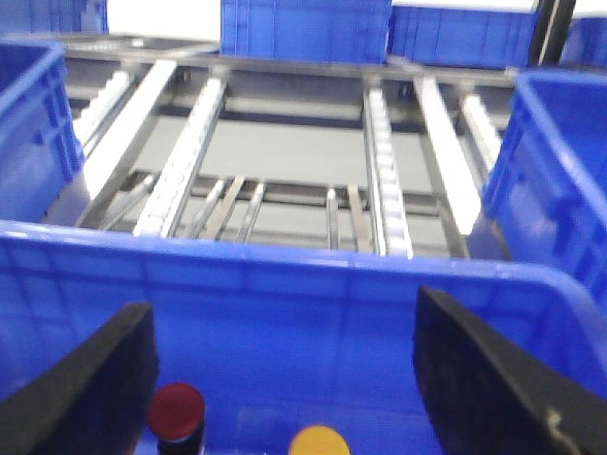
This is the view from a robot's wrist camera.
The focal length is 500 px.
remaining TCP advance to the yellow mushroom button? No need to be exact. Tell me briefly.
Still 14 cm.

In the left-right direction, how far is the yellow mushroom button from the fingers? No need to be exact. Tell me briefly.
Something like 2 cm to the right.

